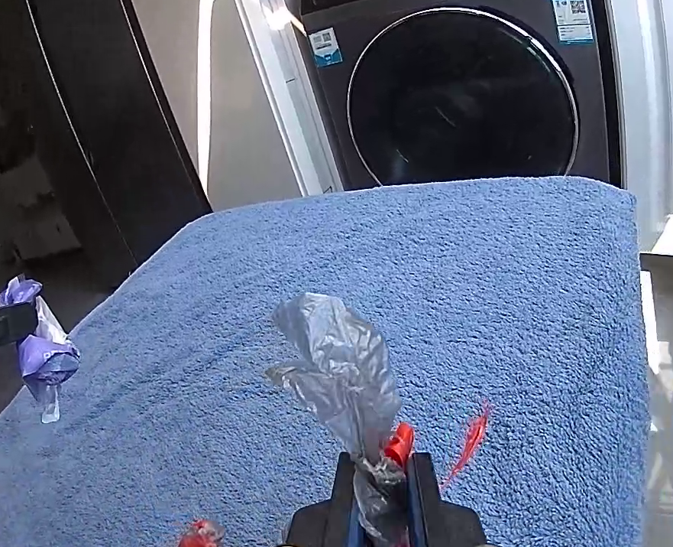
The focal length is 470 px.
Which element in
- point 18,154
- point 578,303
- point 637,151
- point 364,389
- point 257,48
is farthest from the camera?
point 18,154

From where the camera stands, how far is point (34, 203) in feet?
9.084

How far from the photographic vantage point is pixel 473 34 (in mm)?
772

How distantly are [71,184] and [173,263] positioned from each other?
1421 millimetres

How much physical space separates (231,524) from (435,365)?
15.5 cm

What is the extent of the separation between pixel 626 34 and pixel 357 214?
2.124ft

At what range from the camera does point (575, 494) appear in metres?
0.176

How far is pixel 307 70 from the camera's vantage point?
1.035 meters

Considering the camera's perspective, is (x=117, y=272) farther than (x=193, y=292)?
Yes

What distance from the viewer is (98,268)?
192.2 cm

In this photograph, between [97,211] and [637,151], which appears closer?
[637,151]

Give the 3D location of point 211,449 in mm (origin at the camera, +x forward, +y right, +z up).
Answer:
(282, -83, -111)

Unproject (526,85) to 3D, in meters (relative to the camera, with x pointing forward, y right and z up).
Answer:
(0.779, 0.340, 0.364)

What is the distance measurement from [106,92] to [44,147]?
0.579 meters

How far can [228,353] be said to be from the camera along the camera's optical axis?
0.369 m

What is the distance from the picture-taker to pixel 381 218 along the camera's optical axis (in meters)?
0.492

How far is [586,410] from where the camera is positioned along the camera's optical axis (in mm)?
213

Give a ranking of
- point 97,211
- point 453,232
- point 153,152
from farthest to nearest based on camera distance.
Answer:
1. point 97,211
2. point 153,152
3. point 453,232

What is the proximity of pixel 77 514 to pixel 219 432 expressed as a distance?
12.5 cm

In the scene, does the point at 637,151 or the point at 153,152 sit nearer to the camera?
the point at 637,151

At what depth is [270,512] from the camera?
226 millimetres

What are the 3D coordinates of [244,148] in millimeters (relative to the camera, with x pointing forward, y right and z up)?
(1108, -227, 309)

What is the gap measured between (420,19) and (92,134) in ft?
3.808
